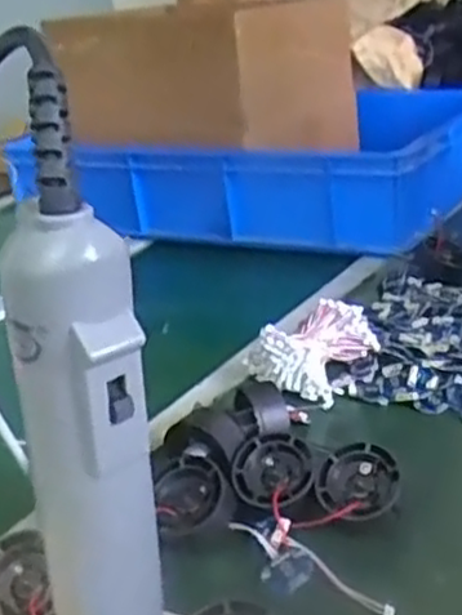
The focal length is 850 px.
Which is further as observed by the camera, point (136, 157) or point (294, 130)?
point (294, 130)

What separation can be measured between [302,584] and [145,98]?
884 millimetres

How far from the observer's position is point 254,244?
1018 mm

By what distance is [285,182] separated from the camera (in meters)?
0.965

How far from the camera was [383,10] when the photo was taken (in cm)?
142.5

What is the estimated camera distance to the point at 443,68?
4.248 ft

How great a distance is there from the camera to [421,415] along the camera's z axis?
2.079 ft

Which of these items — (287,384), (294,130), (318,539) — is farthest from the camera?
(294,130)

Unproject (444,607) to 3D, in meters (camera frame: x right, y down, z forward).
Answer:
(0.117, 0.164, 0.456)

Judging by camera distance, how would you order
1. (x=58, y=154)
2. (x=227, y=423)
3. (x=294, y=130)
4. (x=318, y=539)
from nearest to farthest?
(x=58, y=154) → (x=318, y=539) → (x=227, y=423) → (x=294, y=130)

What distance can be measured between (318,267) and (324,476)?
20.29 inches

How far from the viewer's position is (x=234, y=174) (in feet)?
3.269

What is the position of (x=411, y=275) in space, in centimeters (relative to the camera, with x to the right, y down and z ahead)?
(18.6, -3.3, 86.3)

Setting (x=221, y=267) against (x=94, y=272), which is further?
(x=221, y=267)

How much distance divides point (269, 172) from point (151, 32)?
0.948 ft

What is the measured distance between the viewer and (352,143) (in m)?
1.235

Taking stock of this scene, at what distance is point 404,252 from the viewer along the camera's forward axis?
3.081 feet

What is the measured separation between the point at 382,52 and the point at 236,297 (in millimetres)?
513

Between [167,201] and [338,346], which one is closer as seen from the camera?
[338,346]

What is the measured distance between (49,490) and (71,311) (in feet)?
0.195

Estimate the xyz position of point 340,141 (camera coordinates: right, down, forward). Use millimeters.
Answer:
(161, -245, 1238)

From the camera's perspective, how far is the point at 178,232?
3.519 ft

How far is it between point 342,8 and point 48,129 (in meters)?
1.097
